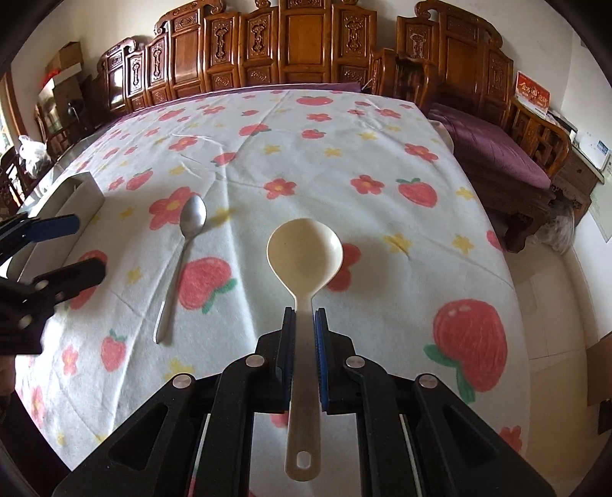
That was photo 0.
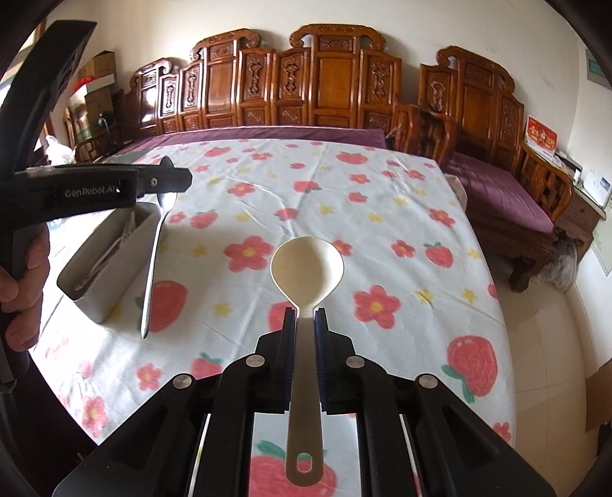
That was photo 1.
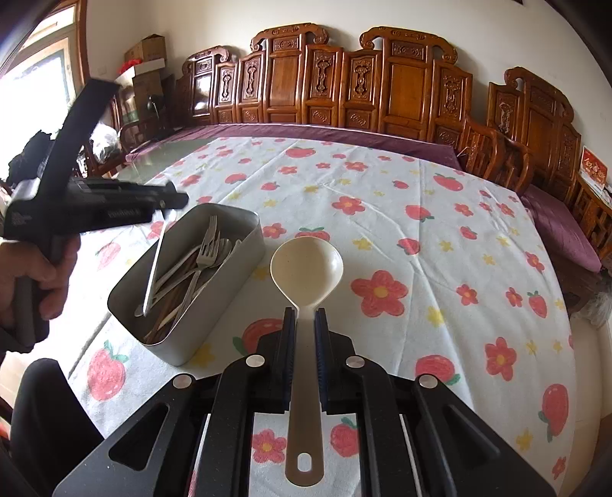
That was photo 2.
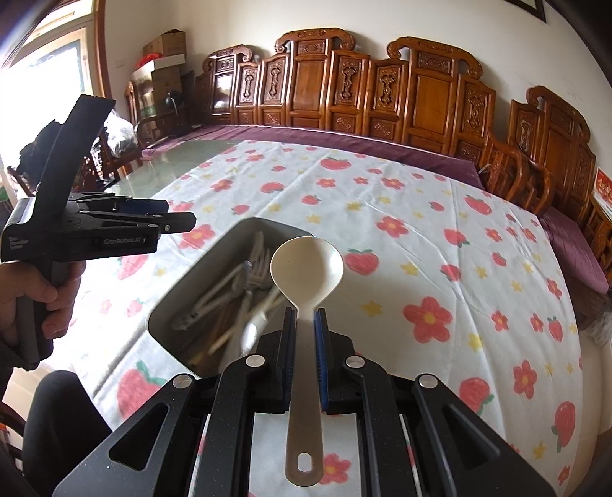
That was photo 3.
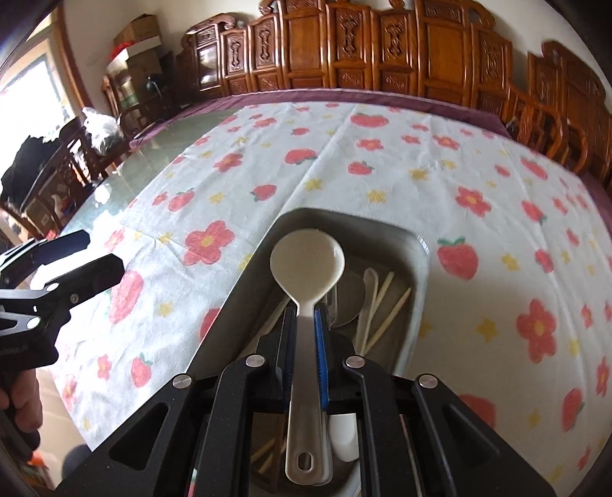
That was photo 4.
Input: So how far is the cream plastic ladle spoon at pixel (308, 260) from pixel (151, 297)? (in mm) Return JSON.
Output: {"value_mm": 200}
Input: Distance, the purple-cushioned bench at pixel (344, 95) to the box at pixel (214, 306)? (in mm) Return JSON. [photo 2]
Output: {"value_mm": 1269}
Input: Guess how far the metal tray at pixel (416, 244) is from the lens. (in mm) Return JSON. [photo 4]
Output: {"value_mm": 159}
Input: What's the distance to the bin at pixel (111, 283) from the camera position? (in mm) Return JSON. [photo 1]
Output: {"value_mm": 237}
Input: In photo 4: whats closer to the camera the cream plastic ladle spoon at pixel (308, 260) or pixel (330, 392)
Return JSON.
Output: {"value": "pixel (330, 392)"}
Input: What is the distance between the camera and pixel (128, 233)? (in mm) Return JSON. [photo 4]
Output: {"value_mm": 309}
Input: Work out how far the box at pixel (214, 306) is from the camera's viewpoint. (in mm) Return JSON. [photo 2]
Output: {"value_mm": 236}
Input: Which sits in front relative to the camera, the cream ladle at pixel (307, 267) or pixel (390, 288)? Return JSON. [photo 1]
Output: {"value": "cream ladle at pixel (307, 267)"}
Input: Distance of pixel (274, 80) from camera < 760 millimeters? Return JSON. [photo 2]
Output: {"value": false}
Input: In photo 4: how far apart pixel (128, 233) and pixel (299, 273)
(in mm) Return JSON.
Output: {"value_mm": 336}
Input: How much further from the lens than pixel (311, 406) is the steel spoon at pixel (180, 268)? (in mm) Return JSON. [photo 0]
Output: {"value_mm": 99}
